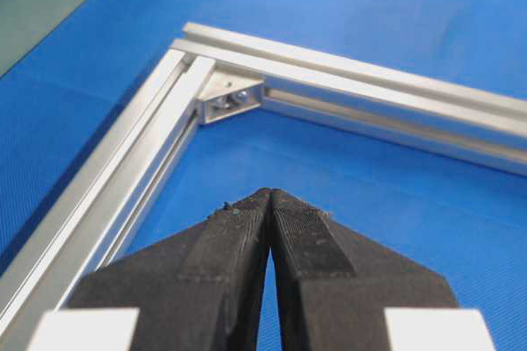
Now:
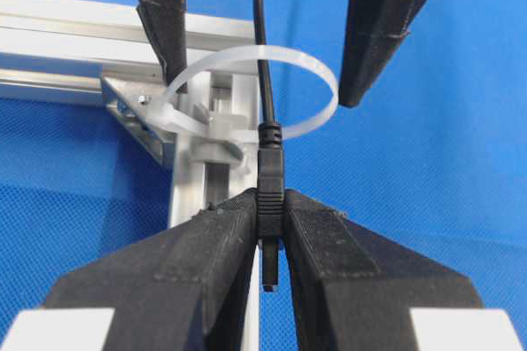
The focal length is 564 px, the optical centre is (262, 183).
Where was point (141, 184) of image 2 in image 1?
out of view
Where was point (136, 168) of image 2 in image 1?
out of view
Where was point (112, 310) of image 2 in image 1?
on the gripper
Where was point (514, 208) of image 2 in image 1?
out of view
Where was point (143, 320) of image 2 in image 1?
on the gripper
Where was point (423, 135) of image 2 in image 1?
out of view
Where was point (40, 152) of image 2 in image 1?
[524, 207]
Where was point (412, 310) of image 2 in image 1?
on the gripper
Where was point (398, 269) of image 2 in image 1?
on the gripper
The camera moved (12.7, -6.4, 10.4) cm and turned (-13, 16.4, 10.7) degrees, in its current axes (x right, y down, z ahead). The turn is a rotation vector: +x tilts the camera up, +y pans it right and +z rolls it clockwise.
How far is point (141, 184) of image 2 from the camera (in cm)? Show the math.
Same point in image 1: out of view, so can't triangulate
Depth ≈ 21.2 cm
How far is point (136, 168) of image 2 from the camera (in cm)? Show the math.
Same point in image 1: out of view, so can't triangulate
Depth ≈ 21.5 cm
